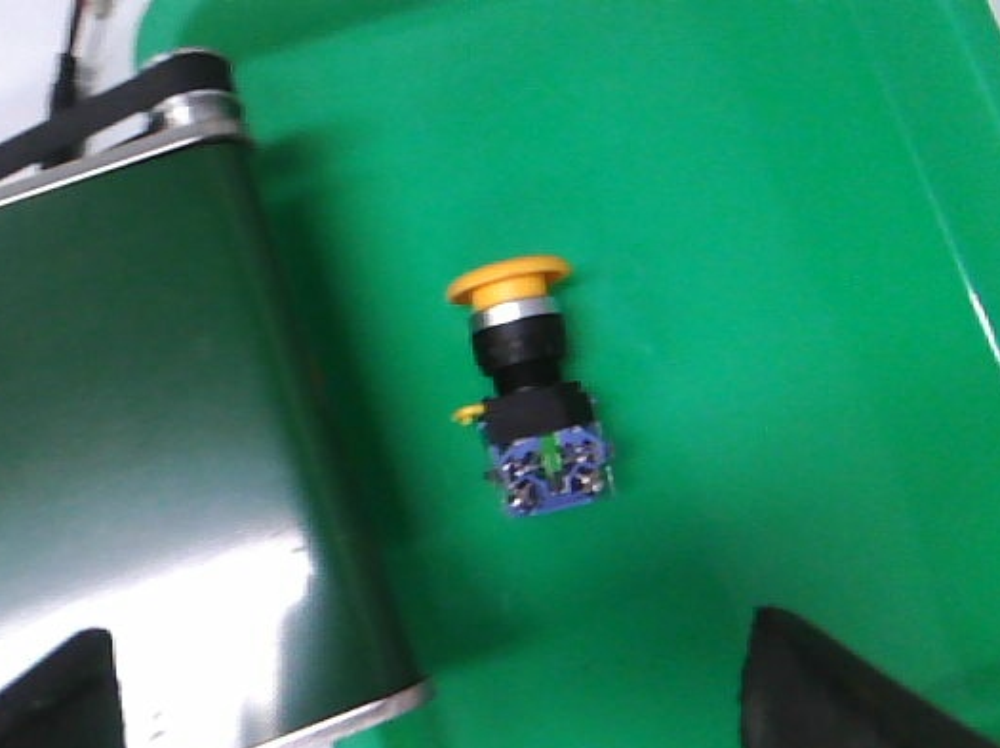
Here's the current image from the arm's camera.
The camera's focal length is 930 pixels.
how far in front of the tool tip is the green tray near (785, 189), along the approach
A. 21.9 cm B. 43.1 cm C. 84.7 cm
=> A.
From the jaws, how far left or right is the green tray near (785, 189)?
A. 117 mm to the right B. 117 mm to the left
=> A.
